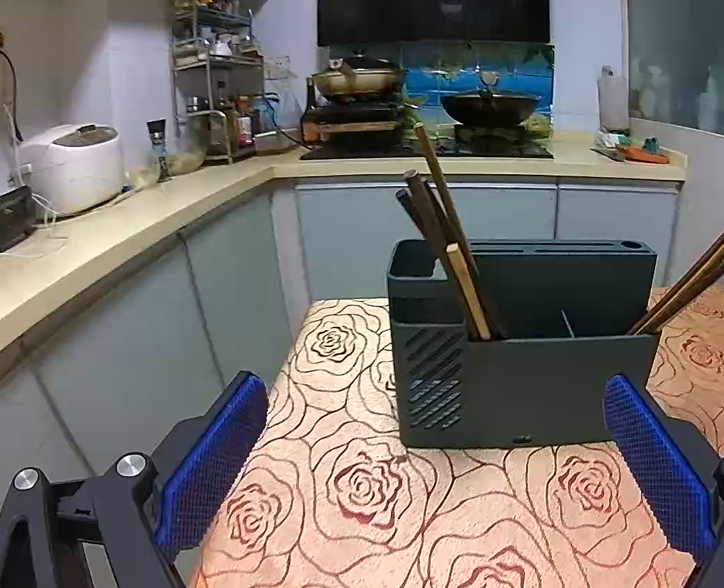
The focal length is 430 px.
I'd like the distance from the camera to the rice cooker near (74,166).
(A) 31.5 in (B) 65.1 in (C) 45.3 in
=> (A)
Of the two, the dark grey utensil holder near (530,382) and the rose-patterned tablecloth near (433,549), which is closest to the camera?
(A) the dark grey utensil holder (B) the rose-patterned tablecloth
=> (B)
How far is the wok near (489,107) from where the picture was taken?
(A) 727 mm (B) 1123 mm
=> (B)
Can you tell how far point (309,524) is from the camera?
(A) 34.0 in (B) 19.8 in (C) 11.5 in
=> (C)
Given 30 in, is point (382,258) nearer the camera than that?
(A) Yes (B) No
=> (B)
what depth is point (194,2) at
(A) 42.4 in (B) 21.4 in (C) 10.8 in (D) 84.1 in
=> (A)
